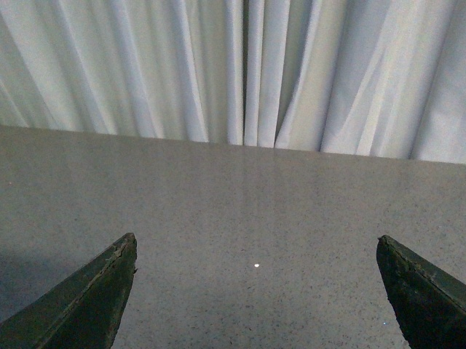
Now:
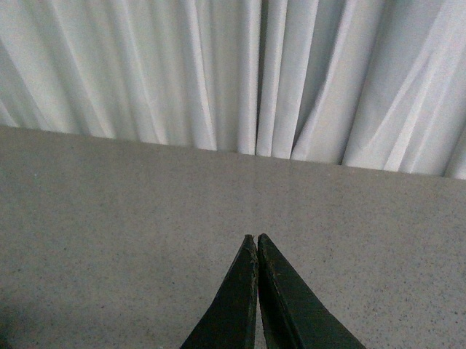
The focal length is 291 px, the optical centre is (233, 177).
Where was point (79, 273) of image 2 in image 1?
[88, 236]
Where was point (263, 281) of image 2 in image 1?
on the gripper
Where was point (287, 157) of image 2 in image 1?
[271, 146]
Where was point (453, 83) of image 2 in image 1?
[409, 75]
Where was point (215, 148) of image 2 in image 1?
[207, 140]
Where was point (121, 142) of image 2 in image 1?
[122, 137]
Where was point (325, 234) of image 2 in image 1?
[300, 204]
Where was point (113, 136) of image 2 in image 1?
[115, 132]
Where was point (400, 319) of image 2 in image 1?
[358, 263]
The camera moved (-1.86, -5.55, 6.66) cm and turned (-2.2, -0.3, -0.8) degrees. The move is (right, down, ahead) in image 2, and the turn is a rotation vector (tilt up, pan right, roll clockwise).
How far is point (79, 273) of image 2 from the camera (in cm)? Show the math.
Match in image 1: (88, 236)
Lens distortion: small
With the camera's turn undone = (88, 236) rotated by (2.2, 0.3, 0.8) degrees = (90, 222)
Disparity in y = 222 - 273 = -51 px
Pixels from centre = 222 - 177 = 45 px
Depth = (focal length * move down - pixels from centre * move ahead) / disparity = (291 * (-5.55) - 45 * 6.66) / (-51) = (-1615.05 - 299.7) / (-51) = -1914.75 / (-51) = 37.5 cm
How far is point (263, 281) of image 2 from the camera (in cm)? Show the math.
Match in image 1: it moves with the camera, so can't triangulate
Estimated depth ≈ 8.3 cm
